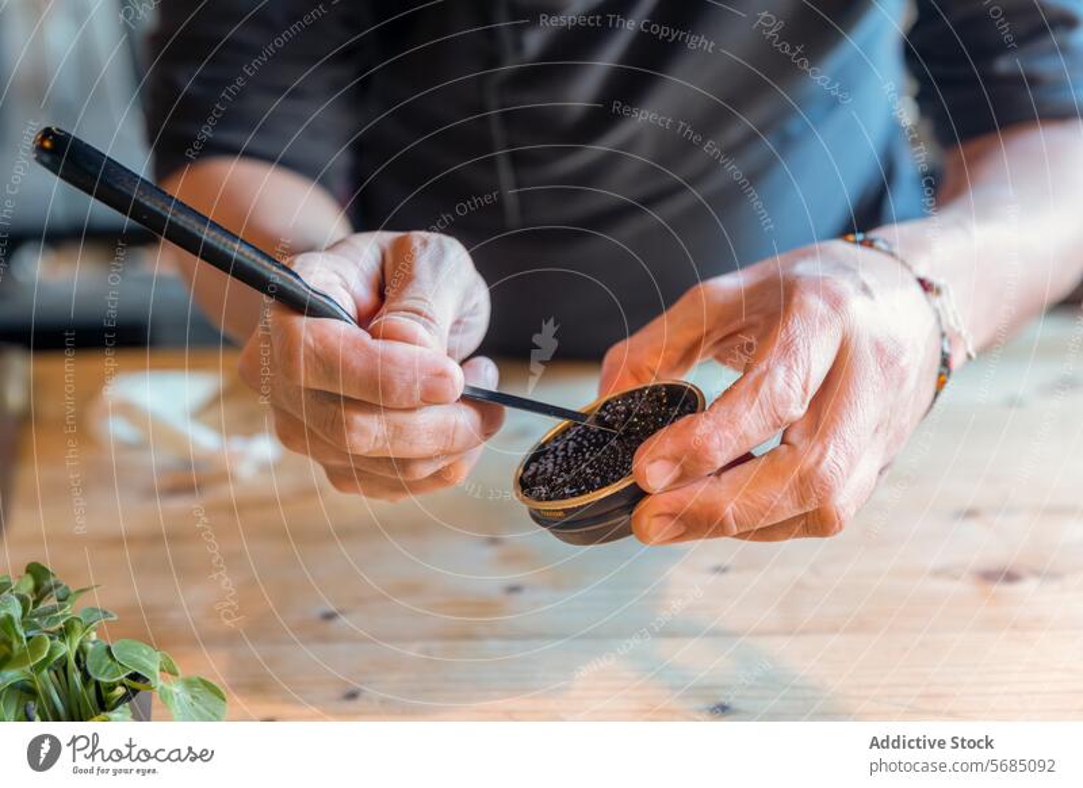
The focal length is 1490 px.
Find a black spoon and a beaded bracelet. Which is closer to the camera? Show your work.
Black spoon: pixel (217, 244), depth ≈ 43.2 cm
Beaded bracelet: pixel (934, 301), depth ≈ 51.9 cm
Depths: 43.2 < 51.9
Answer: black spoon
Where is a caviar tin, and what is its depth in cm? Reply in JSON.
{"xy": [600, 502], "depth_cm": 46.7}
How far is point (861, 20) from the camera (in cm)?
58.9
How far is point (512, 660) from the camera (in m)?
0.527
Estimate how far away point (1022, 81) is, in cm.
56.6
